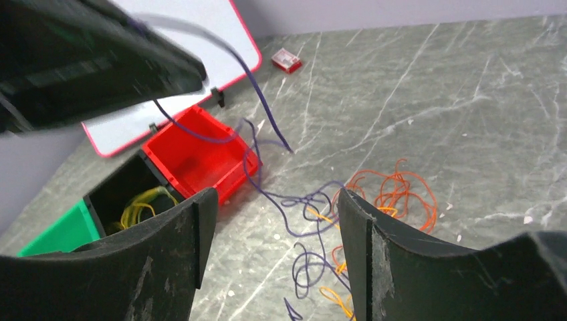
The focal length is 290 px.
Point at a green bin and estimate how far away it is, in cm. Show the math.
Location: (71, 232)
Edge pixels: (21, 250), (92, 218)
Size in the image = √((92 - 21)² + (250 - 218)²) = 78 px
Real size ≈ 12.3 cm
Depth = focal length × real size / size in the image = 290 × 12.3 / 78 = 45.7 cm
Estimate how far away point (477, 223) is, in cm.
33.7
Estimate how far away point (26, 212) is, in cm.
64.0
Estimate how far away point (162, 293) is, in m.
0.09
